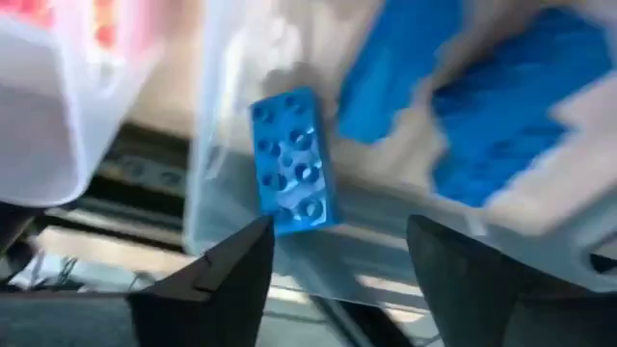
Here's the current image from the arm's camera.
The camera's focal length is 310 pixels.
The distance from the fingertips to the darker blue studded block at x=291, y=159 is 4.7 centimeters.
